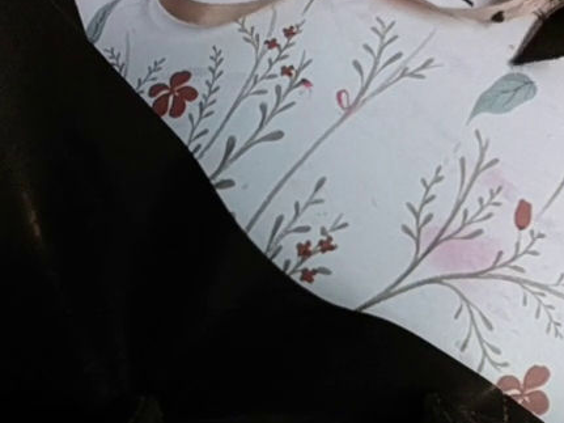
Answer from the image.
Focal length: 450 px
- What distance separates the spot at (474, 384) from the camera (centimetres)? Reply in plain English.
- 9.6 cm from the camera.
- Depth to the spot at (292, 303), please. In centimetres, please. Reply in plain English.
- The camera is 10.1 cm from the spot at (292, 303).
- Estimate how far from the lens the spot at (287, 84) is. In centimetres, please. Reply in plain English.
- Maybe 11.7 cm.
- What's the camera depth reading for the spot at (107, 326) (centimetres)? Reply in plain English.
- Looks like 10.0 cm.
- Depth to the spot at (446, 115), please. In centimetres, please. Reply in plain English.
- It's about 11.3 cm away.
- Let me know the depth of the spot at (524, 83). In centimetres, please. Reply in plain English.
- The camera is 11.5 cm from the spot at (524, 83).
- Tell me the distance from the viewpoint to the spot at (247, 123). In centimetres, please. Reply in plain English.
- It's roughly 11.4 cm from the lens.
